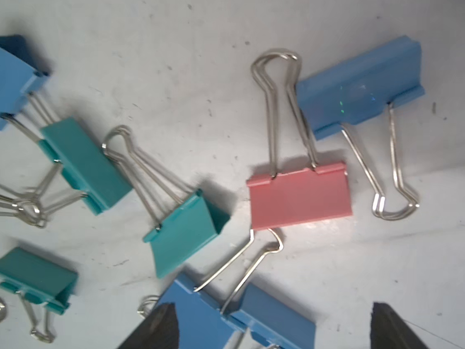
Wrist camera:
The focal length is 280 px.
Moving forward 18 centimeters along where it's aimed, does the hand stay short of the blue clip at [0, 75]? No
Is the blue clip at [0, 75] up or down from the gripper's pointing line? up
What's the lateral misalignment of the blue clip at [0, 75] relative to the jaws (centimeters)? 14.2 left
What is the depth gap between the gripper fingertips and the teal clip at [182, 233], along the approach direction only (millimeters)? 59
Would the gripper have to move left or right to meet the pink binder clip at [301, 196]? right
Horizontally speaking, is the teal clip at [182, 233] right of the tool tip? No
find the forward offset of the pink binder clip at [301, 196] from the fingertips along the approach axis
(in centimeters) 5.4
